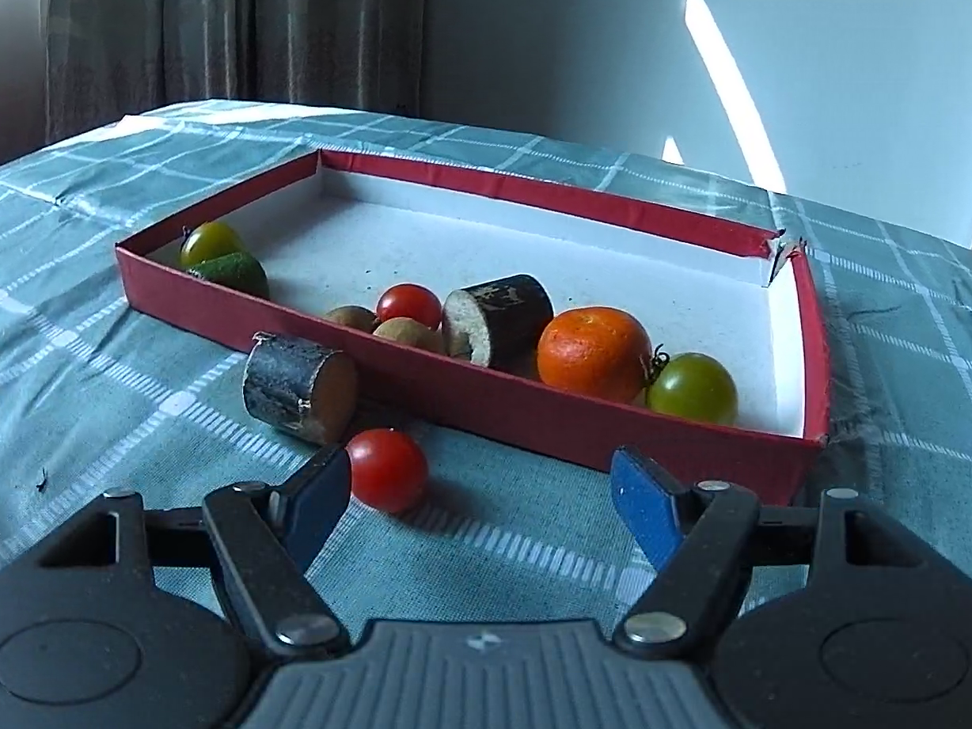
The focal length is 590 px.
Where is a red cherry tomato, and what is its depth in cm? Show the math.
Location: (389, 466)
Opposite edges: (382, 428), (394, 514)
Apparent size = sqrt((394 - 382)^2 + (514 - 428)^2) = 87 px
Actual size: about 2.6 cm
Depth = focal length * actual size / apparent size = 590 * 2.6 / 87 = 17.6 cm
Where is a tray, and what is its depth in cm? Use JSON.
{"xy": [336, 227], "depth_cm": 35.5}
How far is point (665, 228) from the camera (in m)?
0.337
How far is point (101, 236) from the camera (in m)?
0.332
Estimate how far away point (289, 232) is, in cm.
34.8
